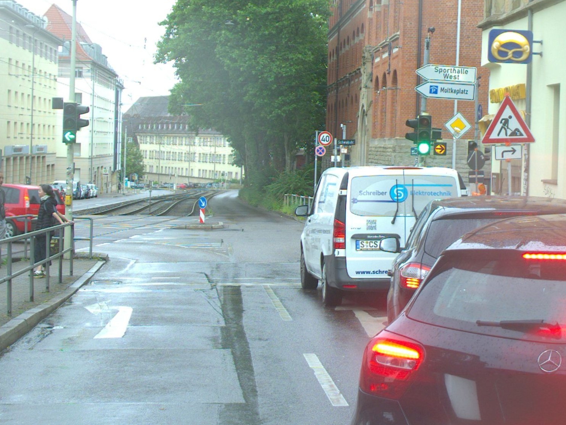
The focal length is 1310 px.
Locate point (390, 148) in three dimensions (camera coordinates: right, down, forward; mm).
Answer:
(4890, -2876, 59356)

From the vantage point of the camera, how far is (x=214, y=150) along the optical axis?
1787 inches

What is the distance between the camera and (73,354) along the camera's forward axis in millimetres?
12233

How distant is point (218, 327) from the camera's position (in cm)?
1455

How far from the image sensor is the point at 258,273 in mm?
23718

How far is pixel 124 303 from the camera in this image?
702 inches

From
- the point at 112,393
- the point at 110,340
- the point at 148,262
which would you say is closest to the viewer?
the point at 112,393

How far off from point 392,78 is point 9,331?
48.2 meters

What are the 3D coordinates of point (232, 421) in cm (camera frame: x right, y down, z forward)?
(-33, 136, 856)

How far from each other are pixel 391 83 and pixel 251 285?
40.1 metres

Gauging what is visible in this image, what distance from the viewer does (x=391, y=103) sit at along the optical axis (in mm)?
60214

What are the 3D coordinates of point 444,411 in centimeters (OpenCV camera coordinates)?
(56, 69, 456)

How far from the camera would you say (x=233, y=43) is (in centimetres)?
7713

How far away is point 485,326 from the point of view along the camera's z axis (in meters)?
4.56

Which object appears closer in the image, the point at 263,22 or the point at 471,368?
the point at 471,368

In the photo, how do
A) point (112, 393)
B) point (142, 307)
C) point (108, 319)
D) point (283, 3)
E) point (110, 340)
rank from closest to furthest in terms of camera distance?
point (112, 393) < point (110, 340) < point (108, 319) < point (142, 307) < point (283, 3)

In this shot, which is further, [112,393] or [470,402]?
[112,393]

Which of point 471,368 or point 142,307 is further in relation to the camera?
point 142,307

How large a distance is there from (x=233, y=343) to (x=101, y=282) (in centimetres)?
885

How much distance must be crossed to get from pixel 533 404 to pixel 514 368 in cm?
14

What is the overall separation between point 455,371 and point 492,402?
0.60ft

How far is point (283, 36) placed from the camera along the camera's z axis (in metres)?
76.7

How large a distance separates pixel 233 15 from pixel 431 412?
74.0 m
